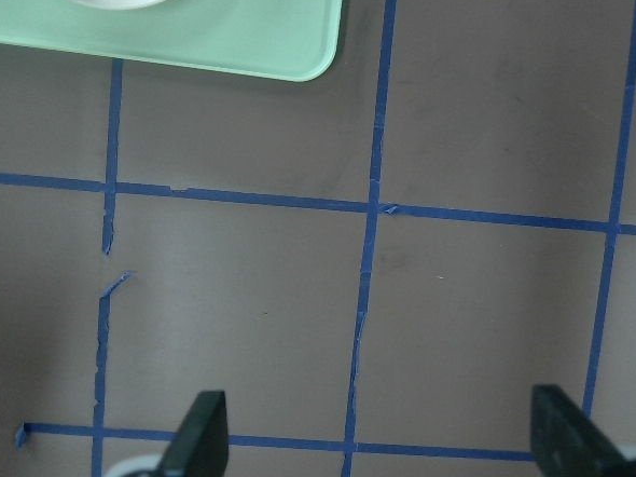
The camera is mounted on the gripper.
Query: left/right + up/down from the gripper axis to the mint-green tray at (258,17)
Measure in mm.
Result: Go 87 mm to the left and 208 mm up.
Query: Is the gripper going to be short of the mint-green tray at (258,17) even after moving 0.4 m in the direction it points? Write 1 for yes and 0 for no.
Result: 0
